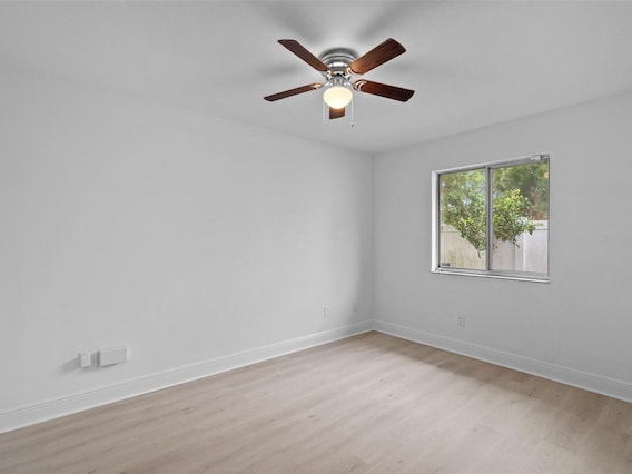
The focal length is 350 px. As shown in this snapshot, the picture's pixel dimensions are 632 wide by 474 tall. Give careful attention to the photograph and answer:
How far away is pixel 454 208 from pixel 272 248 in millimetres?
2225

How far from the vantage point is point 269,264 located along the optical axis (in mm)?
3850

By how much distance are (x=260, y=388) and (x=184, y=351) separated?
2.61ft

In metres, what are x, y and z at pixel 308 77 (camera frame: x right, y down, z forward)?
(-0.05, -1.17, 2.58)

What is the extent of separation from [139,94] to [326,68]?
1.72m

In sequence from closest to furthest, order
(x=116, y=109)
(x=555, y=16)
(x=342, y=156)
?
1. (x=555, y=16)
2. (x=116, y=109)
3. (x=342, y=156)

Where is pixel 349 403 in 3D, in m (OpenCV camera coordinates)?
(0.27, 1.32, 2.78)

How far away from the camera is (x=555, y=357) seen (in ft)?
10.5

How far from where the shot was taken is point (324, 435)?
7.69 feet

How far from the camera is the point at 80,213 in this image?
274 centimetres

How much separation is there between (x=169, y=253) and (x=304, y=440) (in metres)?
1.91

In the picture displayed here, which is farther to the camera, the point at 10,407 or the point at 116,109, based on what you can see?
the point at 116,109

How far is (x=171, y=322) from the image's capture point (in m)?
3.17

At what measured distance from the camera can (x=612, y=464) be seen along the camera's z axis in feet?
6.62

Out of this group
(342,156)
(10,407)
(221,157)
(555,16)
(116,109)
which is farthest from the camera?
(342,156)

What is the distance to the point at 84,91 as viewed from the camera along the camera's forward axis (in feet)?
9.01

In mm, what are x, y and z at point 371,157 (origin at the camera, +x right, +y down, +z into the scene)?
(775, -1114, 4916)

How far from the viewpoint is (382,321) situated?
4.81m

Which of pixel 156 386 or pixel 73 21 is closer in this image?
pixel 73 21

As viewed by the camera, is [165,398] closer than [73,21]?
No

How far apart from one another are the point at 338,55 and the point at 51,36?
170 centimetres

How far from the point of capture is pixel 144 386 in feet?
9.83

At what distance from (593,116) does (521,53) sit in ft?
4.29
